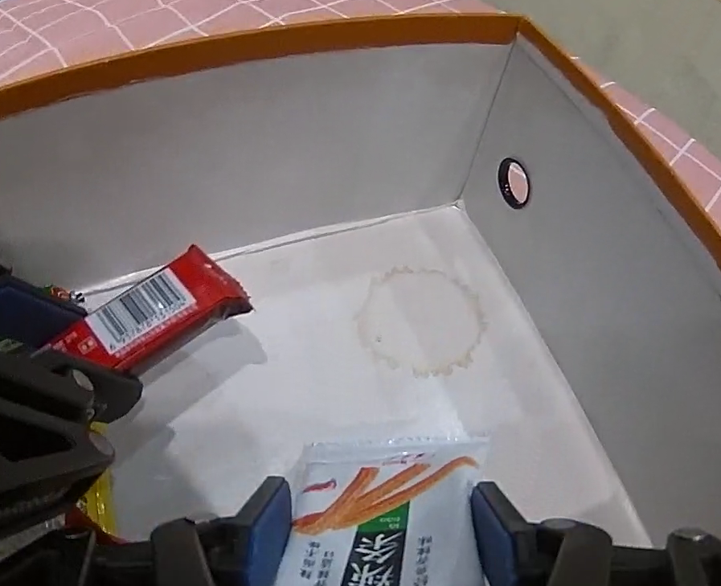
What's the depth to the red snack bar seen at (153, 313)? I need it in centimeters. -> 19.2 cm from the camera.
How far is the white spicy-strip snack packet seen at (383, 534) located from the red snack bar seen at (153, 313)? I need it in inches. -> I'd say 4.3 in.
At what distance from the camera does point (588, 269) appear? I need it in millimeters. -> I'd estimate 227 mm.
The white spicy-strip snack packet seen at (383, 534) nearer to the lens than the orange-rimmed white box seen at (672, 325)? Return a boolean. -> true
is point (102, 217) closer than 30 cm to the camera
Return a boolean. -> true
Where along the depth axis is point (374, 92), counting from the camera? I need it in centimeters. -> I'd say 23.0 cm.
